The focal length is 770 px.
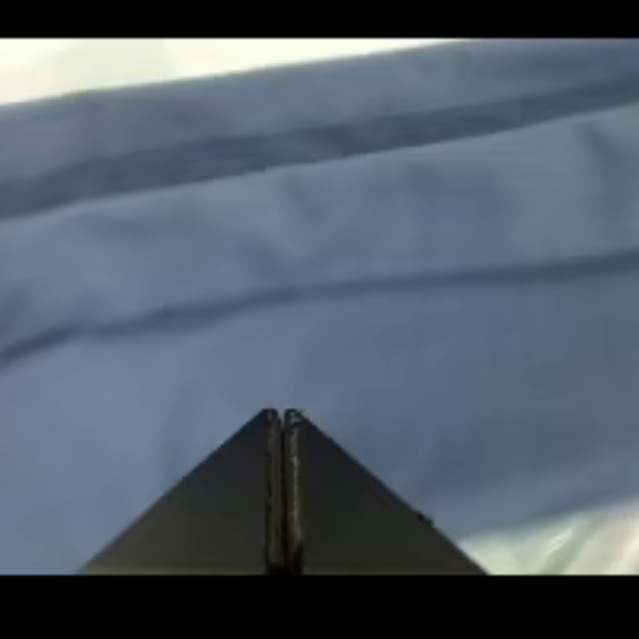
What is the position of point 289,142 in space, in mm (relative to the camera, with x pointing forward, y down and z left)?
(281, -65, 11)

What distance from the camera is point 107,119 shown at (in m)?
0.247

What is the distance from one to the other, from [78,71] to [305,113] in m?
0.083

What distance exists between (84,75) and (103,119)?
0.049ft

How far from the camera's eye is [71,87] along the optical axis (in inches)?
9.47

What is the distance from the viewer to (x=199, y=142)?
0.264 metres

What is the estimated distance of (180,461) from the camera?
260 mm

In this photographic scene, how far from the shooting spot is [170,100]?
10.15 inches

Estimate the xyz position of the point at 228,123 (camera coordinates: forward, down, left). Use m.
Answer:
(0.269, -0.069, 0.032)

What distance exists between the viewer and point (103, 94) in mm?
246

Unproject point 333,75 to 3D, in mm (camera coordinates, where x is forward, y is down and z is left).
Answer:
(289, -92, -5)

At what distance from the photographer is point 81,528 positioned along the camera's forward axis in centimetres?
24.4

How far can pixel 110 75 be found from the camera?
247 mm

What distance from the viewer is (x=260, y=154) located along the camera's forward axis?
0.905 feet
